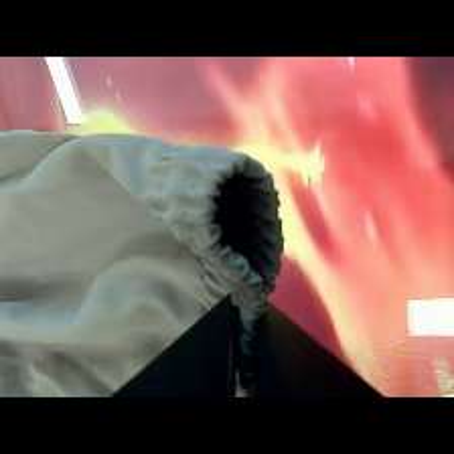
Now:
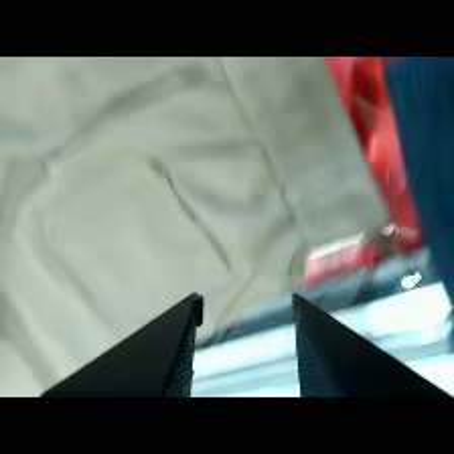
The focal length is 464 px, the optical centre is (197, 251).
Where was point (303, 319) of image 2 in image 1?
on the gripper
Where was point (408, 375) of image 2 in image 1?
on the gripper
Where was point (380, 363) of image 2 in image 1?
on the gripper
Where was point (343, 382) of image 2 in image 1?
on the gripper
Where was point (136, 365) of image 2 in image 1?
on the gripper
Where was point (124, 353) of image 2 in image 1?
on the gripper
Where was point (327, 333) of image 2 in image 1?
on the gripper
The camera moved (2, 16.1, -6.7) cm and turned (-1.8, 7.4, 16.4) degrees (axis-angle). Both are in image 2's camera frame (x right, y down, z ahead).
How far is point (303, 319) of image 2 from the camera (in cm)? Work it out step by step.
Match in image 1: it moves with the camera, so can't triangulate
Depth by eye: about 14.7 cm
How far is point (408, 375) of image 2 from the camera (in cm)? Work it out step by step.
Match in image 1: it moves with the camera, so can't triangulate
Depth by eye: about 10.7 cm
